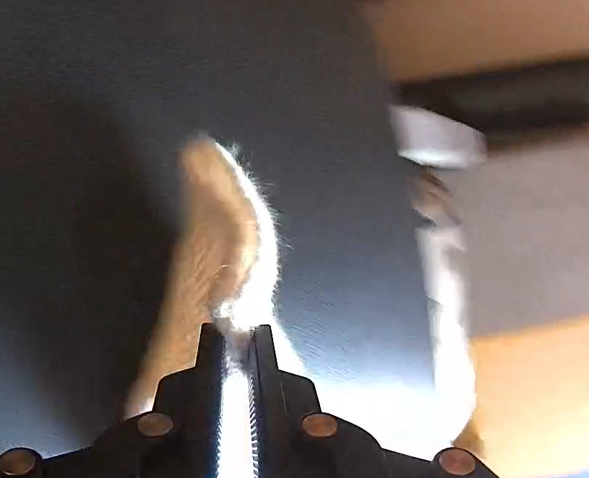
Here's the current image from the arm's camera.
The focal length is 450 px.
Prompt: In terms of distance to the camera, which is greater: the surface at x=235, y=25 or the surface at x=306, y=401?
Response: The surface at x=235, y=25.

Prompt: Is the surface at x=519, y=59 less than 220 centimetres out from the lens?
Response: Yes.

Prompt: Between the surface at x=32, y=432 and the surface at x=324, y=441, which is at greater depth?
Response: The surface at x=32, y=432.

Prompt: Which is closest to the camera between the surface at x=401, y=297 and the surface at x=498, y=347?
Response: The surface at x=401, y=297.

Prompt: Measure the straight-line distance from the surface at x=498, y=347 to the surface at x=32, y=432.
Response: 94.5 centimetres.

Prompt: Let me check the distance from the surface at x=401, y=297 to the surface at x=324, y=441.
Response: 31.8 centimetres.

